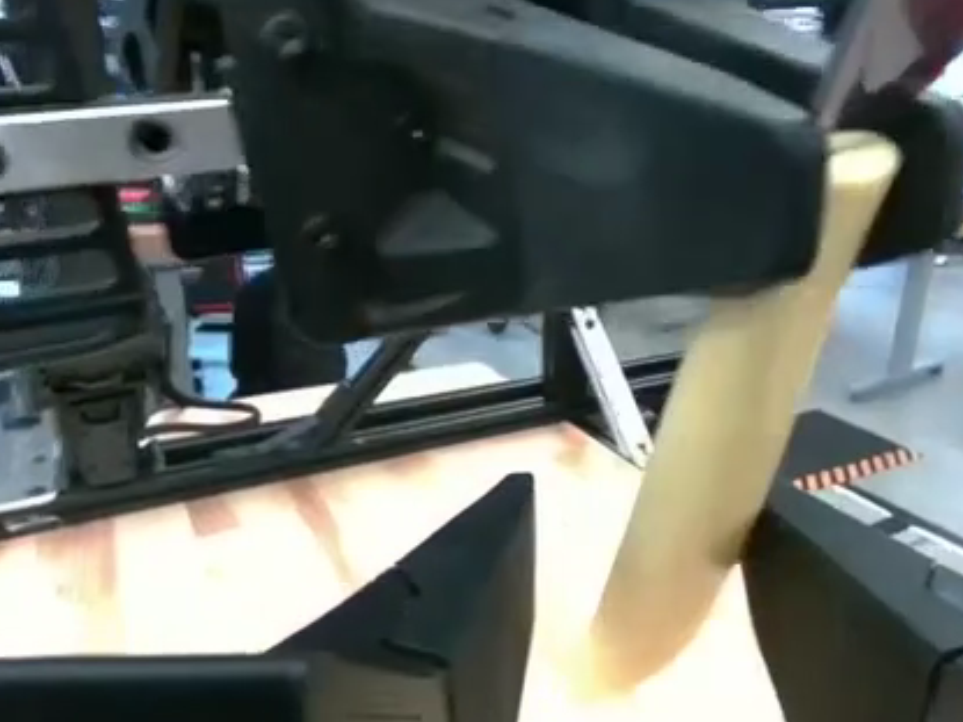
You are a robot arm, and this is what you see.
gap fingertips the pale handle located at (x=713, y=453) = 32 mm.
